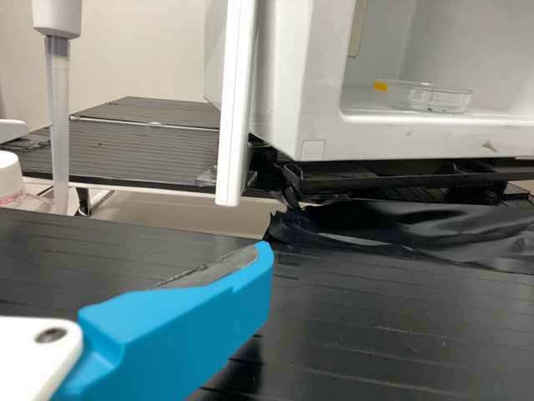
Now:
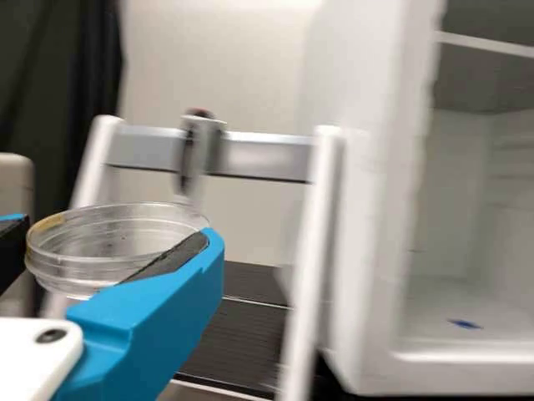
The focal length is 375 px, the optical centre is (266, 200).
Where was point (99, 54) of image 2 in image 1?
out of view
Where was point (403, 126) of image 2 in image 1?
out of view
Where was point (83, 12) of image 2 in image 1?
out of view
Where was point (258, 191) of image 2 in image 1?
[168, 20]
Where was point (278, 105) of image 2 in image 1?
out of view
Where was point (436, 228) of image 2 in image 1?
[374, 28]
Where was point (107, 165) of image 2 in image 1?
out of view
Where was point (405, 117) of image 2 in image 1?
out of view
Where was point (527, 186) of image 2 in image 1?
out of view
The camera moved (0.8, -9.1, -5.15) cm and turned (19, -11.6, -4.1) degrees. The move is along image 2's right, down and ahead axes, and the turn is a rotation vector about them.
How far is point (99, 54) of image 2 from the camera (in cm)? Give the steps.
Match in image 1: out of view, so can't triangulate
Estimated depth ~ 114.4 cm
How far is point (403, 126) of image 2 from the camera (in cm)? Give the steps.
Match in image 1: out of view, so can't triangulate
Estimated depth ~ 28.7 cm
